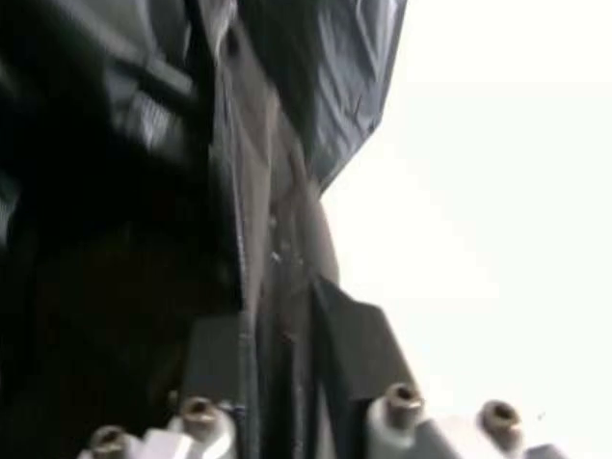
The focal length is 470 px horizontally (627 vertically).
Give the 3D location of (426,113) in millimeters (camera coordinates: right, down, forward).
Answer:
(99, -73, 414)

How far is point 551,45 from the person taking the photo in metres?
0.417

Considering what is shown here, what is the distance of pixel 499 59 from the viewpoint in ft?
1.360

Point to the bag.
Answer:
[264,278]

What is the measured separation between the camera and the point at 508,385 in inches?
17.19

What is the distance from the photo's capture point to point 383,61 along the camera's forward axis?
1.162ft

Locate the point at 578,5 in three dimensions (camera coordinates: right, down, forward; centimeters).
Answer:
(21.8, -13.5, 41.4)

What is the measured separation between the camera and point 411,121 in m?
0.413

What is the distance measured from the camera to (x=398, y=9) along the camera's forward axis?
356 millimetres

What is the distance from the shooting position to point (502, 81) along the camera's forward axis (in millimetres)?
416

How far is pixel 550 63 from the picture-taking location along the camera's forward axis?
1.373 ft
